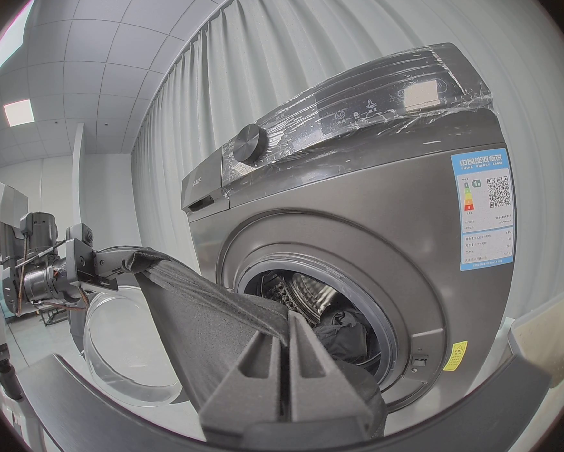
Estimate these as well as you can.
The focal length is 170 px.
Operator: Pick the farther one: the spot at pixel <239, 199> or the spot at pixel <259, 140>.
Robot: The spot at pixel <239, 199> is the more distant one.
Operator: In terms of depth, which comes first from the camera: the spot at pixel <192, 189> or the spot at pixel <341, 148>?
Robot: The spot at pixel <341, 148>, it seems.
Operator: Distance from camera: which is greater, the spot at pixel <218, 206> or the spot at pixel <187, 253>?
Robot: It would be the spot at pixel <187, 253>.
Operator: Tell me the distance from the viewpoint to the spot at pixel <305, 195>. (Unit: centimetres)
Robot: Approximately 20.0 cm.
